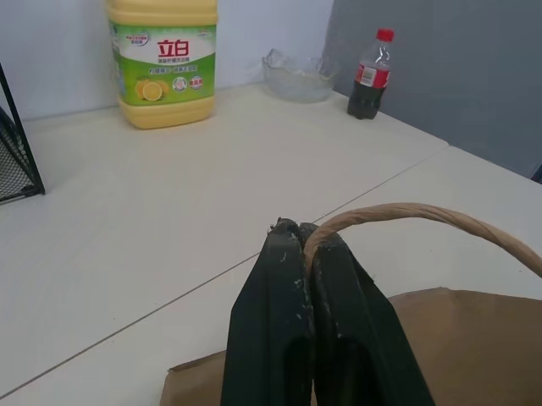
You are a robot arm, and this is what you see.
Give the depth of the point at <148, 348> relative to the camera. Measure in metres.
The camera is 0.245 metres from the point at <148, 348>.
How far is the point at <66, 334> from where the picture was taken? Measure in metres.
The point at <66, 334> sits about 0.244 metres away.
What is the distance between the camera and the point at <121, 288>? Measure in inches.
About 11.1 inches.
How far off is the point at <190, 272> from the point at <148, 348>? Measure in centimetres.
7.6 centimetres
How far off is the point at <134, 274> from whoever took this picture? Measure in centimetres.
Depth: 29.5 centimetres.
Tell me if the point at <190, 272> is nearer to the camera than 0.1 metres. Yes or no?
No.
